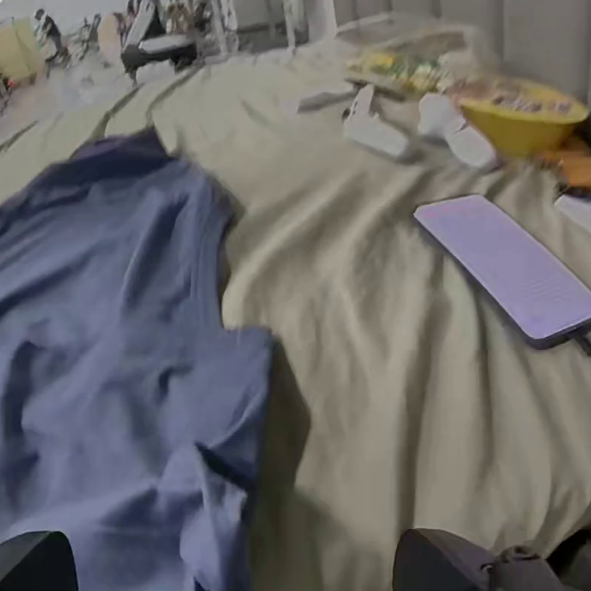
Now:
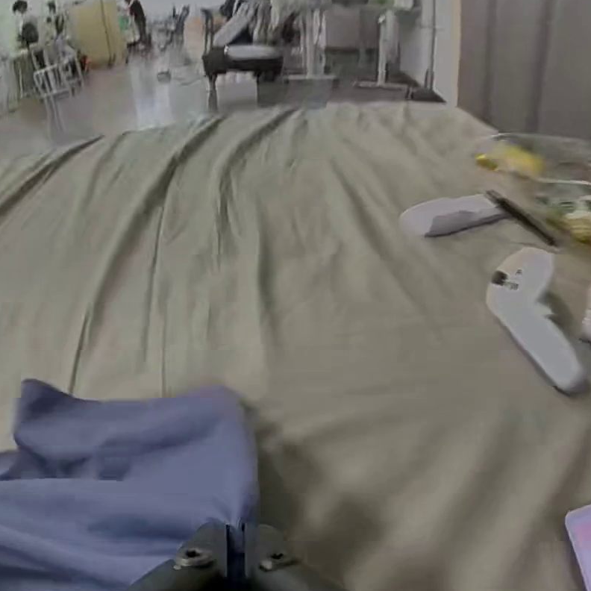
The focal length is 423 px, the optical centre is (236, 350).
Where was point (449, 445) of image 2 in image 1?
[312, 193]
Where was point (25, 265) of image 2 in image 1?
[2, 194]
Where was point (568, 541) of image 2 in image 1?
[419, 224]
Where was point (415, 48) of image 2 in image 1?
[320, 14]
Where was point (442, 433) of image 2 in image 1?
[307, 189]
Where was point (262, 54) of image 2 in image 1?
[175, 43]
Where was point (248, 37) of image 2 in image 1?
[159, 30]
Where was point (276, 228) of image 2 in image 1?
[187, 129]
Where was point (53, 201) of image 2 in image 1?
[14, 160]
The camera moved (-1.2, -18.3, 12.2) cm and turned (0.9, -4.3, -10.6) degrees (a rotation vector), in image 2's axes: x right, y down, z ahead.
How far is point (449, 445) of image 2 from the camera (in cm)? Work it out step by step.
Same point in image 1: (312, 193)
Lens distortion: too large to triangulate
Estimated depth ≈ 24.5 cm
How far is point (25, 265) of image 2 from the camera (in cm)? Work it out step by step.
Same point in image 1: (2, 194)
Lens distortion: too large to triangulate
Estimated depth ≈ 45.5 cm
